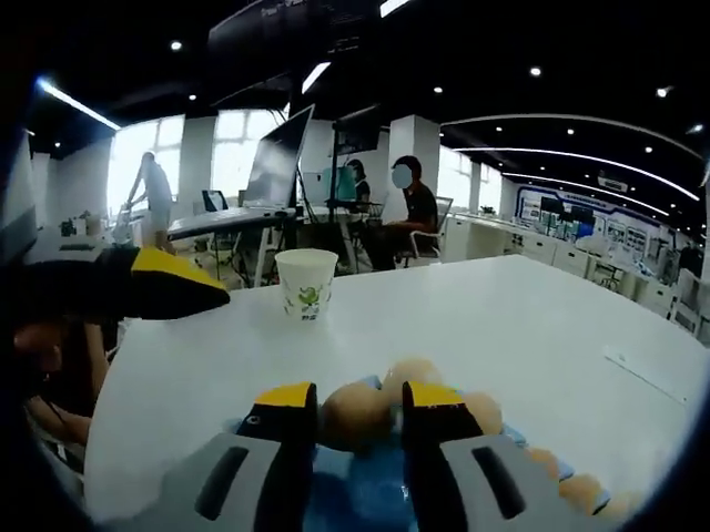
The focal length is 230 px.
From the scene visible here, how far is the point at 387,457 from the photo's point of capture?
98 mm

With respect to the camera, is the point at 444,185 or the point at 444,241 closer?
the point at 444,241

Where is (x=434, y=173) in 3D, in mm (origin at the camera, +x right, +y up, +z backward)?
(1507, 2032, -4204)

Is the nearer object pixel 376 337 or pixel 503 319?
pixel 376 337

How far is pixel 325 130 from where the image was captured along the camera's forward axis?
416.8 cm

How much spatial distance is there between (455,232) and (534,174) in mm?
4704

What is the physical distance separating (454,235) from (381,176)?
2771 millimetres

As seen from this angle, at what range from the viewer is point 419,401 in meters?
0.079

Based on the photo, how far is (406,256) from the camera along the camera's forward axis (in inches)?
77.67

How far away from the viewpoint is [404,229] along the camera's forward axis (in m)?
1.875

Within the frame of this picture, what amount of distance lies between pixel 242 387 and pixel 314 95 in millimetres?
4554

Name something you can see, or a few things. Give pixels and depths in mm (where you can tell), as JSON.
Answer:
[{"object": "blue egg tray", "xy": [361, 493]}, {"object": "white table", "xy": [533, 321], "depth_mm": 302}, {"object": "white paper cup", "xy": [304, 282], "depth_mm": 244}]

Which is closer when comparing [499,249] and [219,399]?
[219,399]

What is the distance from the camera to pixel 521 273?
1.855 feet

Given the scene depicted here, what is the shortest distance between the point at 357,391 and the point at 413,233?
1806 mm

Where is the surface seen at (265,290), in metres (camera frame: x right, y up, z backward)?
(-0.156, -0.027, -0.371)

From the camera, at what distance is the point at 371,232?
82.14 inches

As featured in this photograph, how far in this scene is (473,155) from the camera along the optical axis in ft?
17.380
